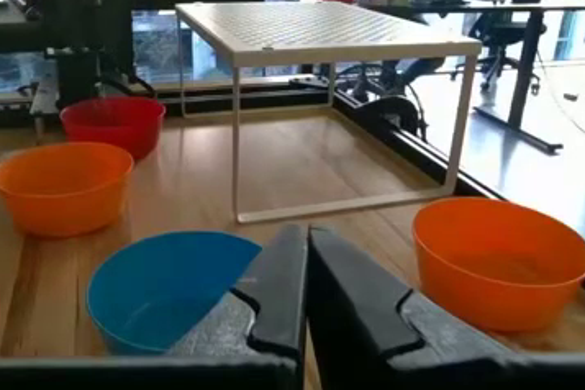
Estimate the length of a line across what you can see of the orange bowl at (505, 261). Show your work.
Actual span ≈ 10.8 cm
Opposite edges: (415, 238), (575, 291)
Span in the image = √((575 - 415)² + (291 - 238)²) = 169 px
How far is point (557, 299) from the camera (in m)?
0.330
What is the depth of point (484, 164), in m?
2.540
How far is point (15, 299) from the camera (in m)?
0.381
